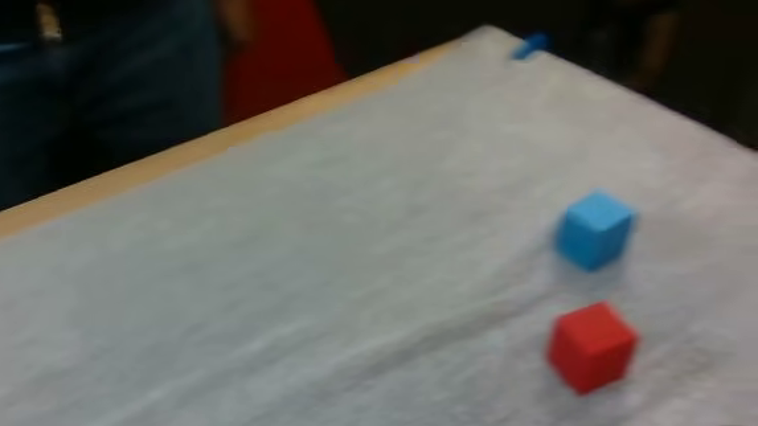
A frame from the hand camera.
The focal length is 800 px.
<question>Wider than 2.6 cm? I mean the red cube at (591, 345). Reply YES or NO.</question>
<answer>YES</answer>
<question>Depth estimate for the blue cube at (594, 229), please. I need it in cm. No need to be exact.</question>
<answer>Maybe 60 cm.</answer>
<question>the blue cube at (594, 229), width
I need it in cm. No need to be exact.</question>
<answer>About 5 cm, judging by the image.</answer>
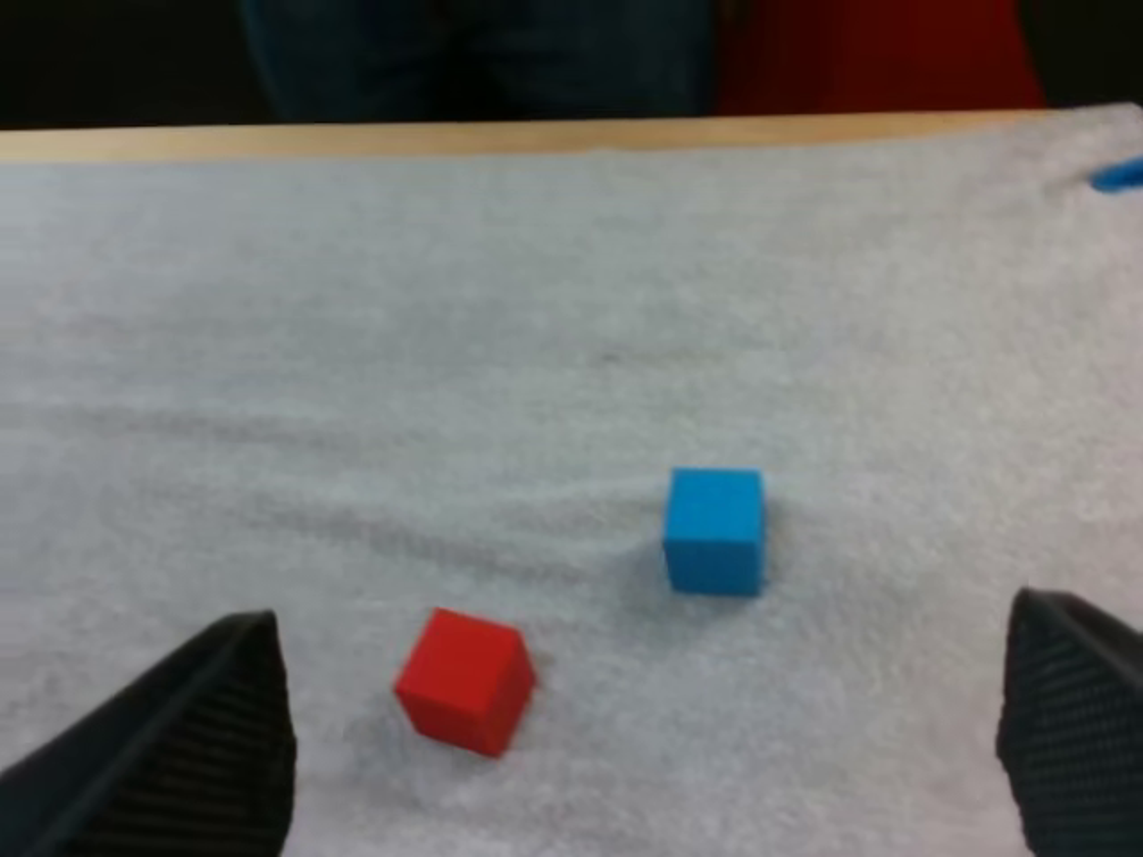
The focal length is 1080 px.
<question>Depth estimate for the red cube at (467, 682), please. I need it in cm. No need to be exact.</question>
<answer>Maybe 42 cm.</answer>
